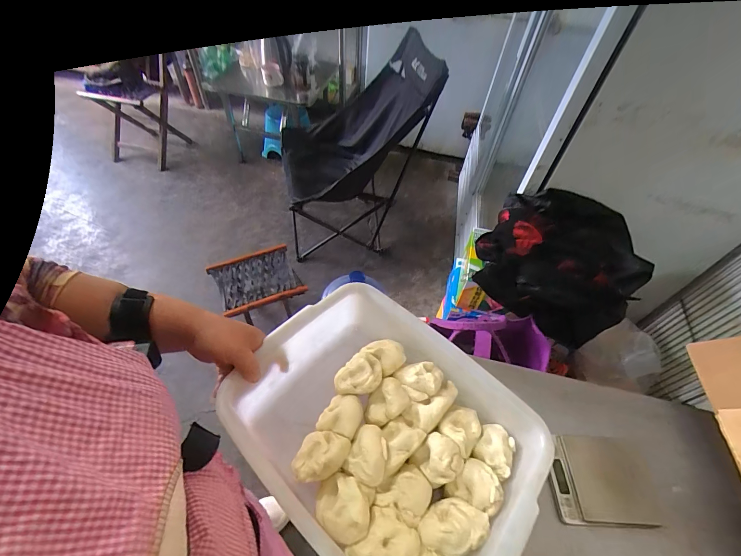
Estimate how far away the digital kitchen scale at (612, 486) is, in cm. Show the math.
Edges: (550, 486), (653, 486)
Physical size ~ 13.9 cm
Size in the image = 653 - 550 = 103 px
Focal length ~ 340 px
Distance from the camera = focal length * physical size / size in the image = 340 * 13.9 / 103 = 45.9 cm
